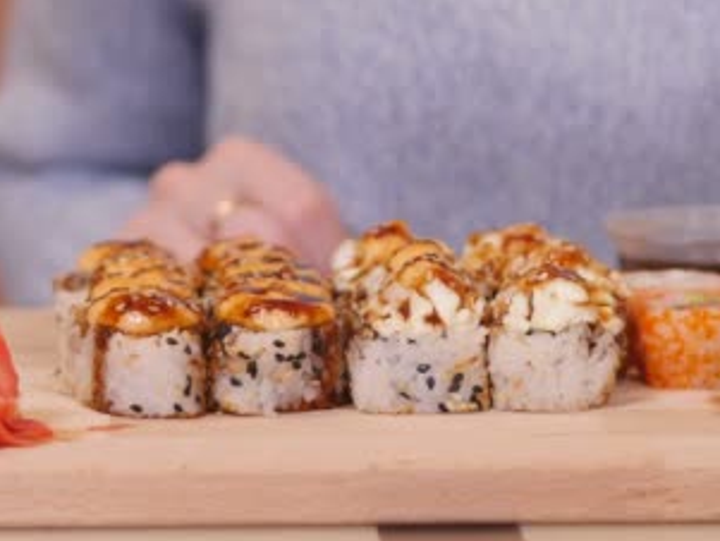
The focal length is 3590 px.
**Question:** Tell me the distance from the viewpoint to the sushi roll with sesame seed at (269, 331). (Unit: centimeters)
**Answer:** 93.2

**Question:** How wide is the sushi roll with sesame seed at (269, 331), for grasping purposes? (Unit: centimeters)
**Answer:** 3.5

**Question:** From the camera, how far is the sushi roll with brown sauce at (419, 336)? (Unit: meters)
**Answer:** 0.937

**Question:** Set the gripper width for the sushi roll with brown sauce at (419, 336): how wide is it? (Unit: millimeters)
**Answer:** 34

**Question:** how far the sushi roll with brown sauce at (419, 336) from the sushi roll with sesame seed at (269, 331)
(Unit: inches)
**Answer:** 1.5

